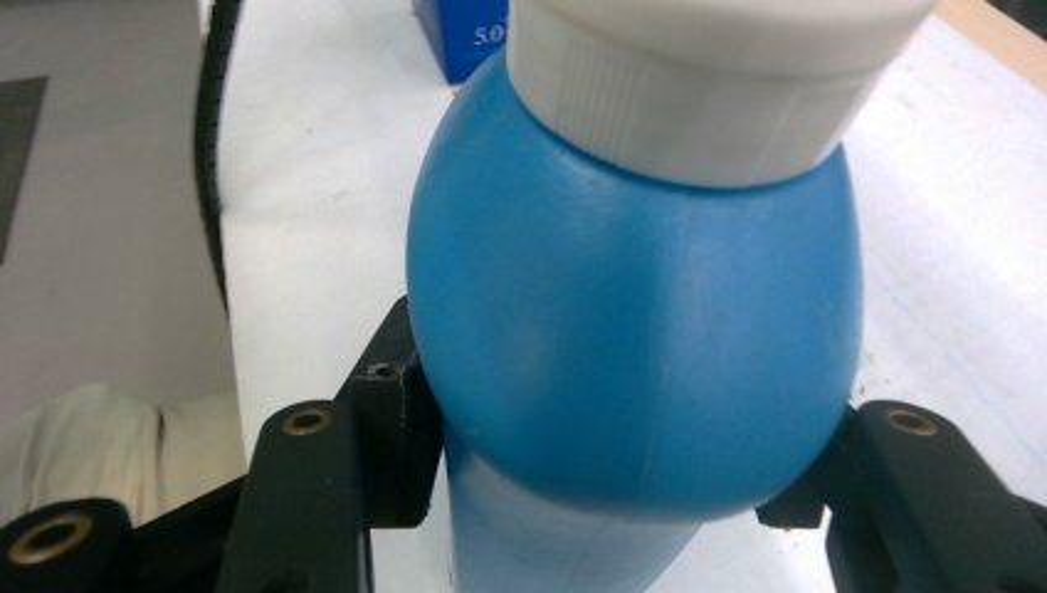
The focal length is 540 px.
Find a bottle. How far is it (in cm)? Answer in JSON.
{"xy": [633, 263], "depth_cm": 5.4}
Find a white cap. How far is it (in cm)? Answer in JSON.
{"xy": [707, 92], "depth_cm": 4.4}
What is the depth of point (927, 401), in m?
0.227
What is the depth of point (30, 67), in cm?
125.1
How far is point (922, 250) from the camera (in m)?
0.271
